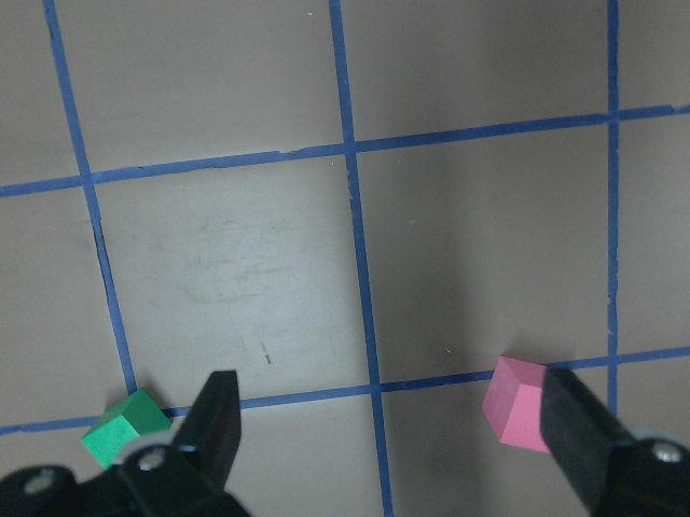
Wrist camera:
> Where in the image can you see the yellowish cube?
Not in this picture
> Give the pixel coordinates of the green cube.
[125, 425]
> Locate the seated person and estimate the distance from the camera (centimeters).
Can't see any seated person
